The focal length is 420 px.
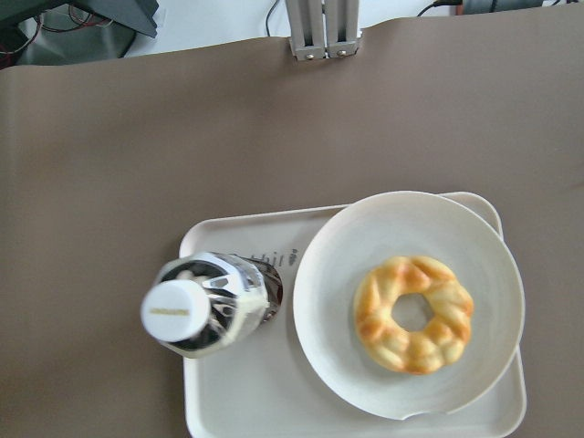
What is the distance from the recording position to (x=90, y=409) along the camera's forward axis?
0.423 metres

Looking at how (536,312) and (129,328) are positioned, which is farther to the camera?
(129,328)

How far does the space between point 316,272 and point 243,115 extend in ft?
0.600

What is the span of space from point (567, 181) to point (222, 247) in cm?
33.6

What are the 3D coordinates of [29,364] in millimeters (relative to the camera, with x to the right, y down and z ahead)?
(-274, 153, 437)

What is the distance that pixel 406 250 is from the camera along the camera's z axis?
39.9 centimetres

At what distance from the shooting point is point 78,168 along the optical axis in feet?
1.512

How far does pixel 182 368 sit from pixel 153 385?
3.4 centimetres

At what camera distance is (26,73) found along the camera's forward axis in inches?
19.08

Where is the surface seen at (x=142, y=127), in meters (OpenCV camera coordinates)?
(-0.163, -0.098, 0.458)

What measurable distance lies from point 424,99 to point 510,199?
128mm

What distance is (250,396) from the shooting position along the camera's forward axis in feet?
1.325

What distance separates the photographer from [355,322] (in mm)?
382

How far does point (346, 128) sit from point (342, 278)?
0.152m

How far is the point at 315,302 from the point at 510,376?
18.6 cm

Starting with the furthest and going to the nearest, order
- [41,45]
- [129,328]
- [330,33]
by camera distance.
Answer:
1. [41,45]
2. [129,328]
3. [330,33]

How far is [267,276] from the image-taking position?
38.0 cm

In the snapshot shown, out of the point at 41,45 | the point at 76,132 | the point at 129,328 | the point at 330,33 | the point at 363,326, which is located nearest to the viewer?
the point at 363,326

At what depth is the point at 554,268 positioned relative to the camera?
1.262 feet

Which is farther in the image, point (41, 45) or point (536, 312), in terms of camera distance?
point (41, 45)

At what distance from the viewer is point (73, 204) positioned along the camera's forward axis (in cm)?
45.6

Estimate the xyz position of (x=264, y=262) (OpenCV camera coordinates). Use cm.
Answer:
(-2.9, 4.4, 41.5)

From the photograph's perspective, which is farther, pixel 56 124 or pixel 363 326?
pixel 56 124
